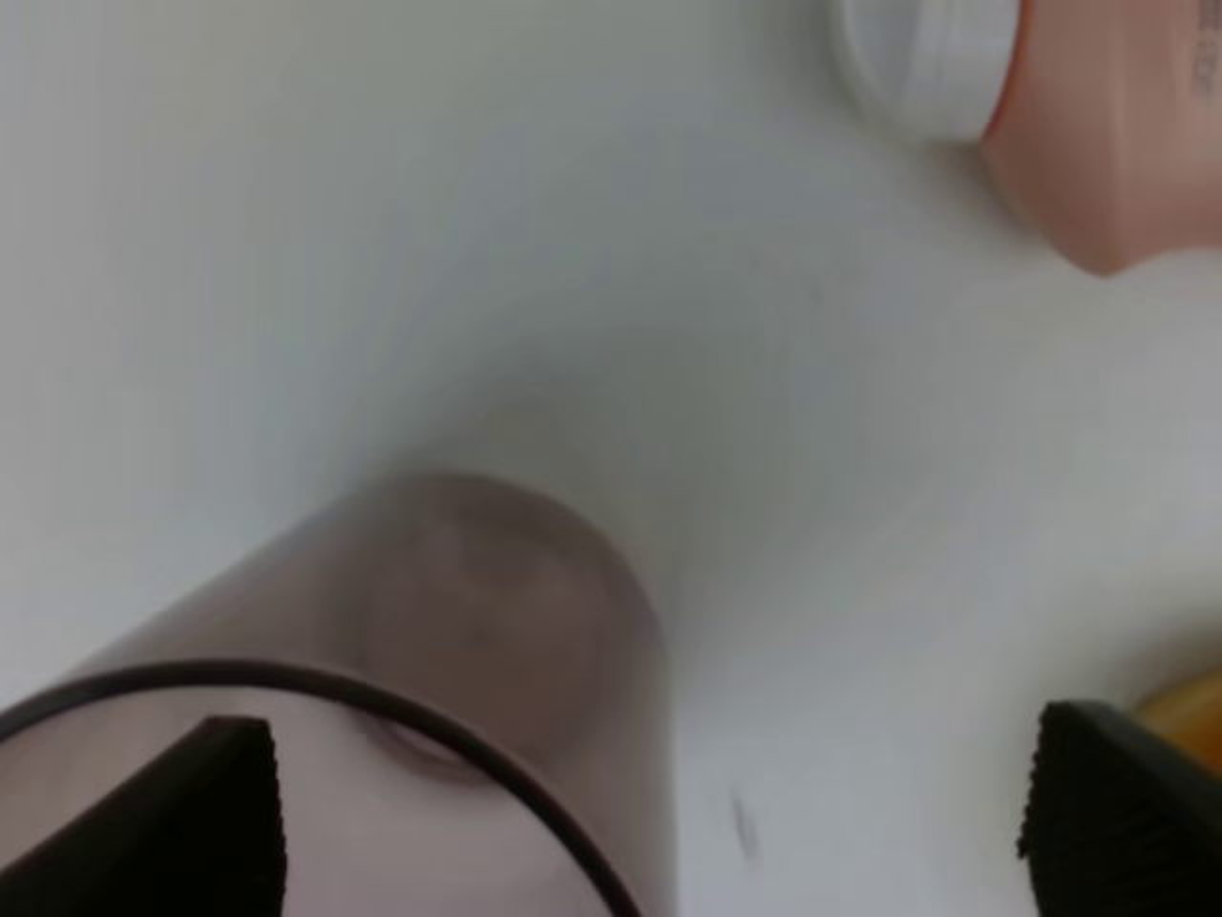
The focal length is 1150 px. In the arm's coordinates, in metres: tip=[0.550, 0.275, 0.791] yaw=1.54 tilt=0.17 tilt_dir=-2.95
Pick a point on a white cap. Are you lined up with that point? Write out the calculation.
White cap: pixel (927, 62)
Going straight down, the gripper lands at: (655, 549)
Error right in the picture ≈ 0.035 m
Error up in the picture ≈ 0.072 m
Picture right, in the arm's axes = (cos(yaw), sin(yaw)) = (cos(1.54), sin(1.54)) = (0.031, 1.000)
Picture up, in the arm's axes = (-sin(yaw), cos(yaw)) = (-1.000, 0.031)
Move = error right × picture right + error up × picture up = 0.035 × (0.031, 1.000) + 0.072 × (-1.000, 0.031) = (-0.071, 0.037) m
Target = tip + move = (0.550, 0.275) + (-0.071, 0.037) = (0.479, 0.312) m
Distance to move = √((-0.071)² + 0.037²) = 0.080 m
Lined up (within 0.02 m)? 0.080 ≥ 0.02, so no
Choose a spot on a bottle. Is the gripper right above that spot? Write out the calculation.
Bottle: pixel (1089, 100)
Going straight down, the gripper lands at: (655, 549)
Error right in the picture ≈ 0.053 m
Error up in the picture ≈ 0.068 m
Picture right, in the arm's axes = (cos(yaw), sin(yaw)) = (cos(1.54), sin(1.54)) = (0.031, 1.000)
Picture up, in the arm's axes = (-sin(yaw), cos(yaw)) = (-1.000, 0.031)
Move = error right × picture right + error up × picture up = 0.053 × (0.031, 1.000) + 0.068 × (-1.000, 0.031) = (-0.066, 0.055) m
Target = tip + move = (0.550, 0.275) + (-0.066, 0.055) = (0.484, 0.330) m
Distance to move = √((-0.066)² + 0.055²) = 0.086 m
Lined up (within 0.02 m)? 0.086 ≥ 0.02, so no
